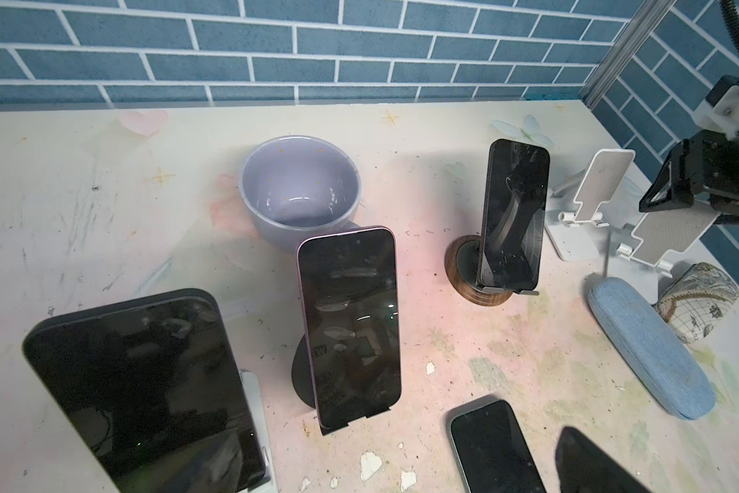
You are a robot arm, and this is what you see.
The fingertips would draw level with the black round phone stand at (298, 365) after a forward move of 17.0 cm.
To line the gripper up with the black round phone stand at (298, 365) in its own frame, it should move 8.9 cm to the left and 13.4 cm down.
